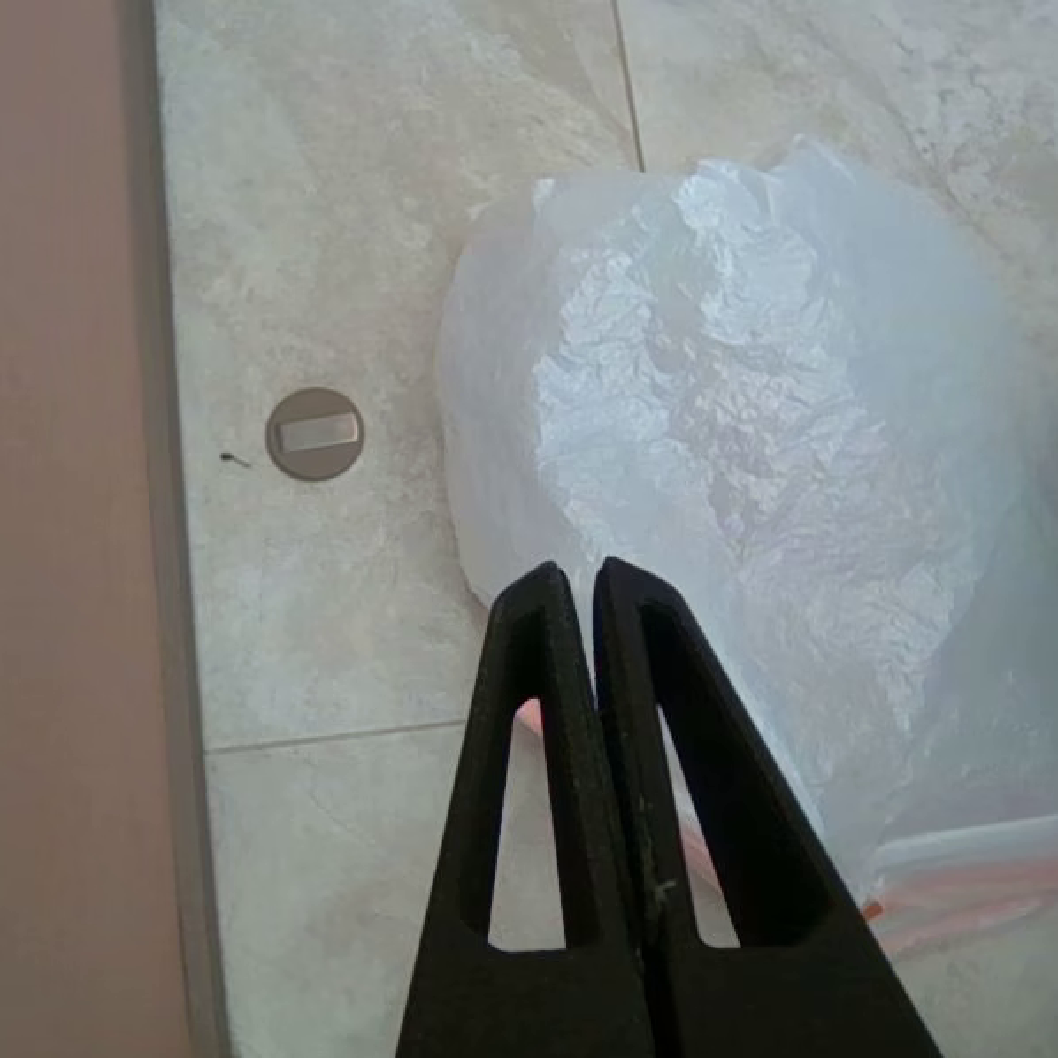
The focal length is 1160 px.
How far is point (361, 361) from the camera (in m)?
0.714
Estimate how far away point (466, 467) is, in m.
0.585
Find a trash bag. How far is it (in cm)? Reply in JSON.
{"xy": [751, 404], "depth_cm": 54.0}
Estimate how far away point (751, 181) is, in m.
0.555
